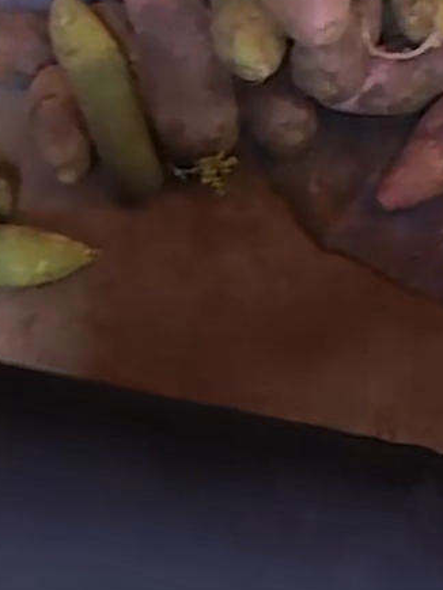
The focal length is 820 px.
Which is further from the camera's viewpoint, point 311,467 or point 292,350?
point 292,350

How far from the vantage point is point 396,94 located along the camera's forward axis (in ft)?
2.61

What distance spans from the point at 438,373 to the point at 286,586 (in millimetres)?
512

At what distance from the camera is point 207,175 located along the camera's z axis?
79.3 cm

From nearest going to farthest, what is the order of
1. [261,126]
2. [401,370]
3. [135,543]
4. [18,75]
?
[135,543] < [401,370] < [261,126] < [18,75]

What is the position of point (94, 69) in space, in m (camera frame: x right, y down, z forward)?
(-0.117, -0.206, 0.773)

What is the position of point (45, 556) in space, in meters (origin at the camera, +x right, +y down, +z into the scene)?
(-0.043, 0.065, 0.197)

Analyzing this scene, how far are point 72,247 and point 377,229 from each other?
0.923 feet

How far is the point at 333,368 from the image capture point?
2.325 feet

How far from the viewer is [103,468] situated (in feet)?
0.71

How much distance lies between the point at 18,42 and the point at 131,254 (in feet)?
0.82

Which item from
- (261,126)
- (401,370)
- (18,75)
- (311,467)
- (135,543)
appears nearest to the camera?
(135,543)

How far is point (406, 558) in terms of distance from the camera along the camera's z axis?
24.1 centimetres

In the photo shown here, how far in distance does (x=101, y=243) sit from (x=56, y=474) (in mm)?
571

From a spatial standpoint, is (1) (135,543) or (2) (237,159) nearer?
(1) (135,543)

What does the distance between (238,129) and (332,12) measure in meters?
0.14

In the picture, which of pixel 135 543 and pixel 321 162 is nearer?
pixel 135 543

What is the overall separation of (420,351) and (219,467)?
51.1 centimetres

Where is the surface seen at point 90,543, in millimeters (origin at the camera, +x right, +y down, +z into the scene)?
(-33, 63, 202)

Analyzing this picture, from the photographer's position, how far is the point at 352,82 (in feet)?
2.47

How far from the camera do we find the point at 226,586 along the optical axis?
20.9 centimetres

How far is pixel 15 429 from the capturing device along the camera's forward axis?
0.22 meters

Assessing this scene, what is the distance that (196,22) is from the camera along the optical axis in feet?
2.58
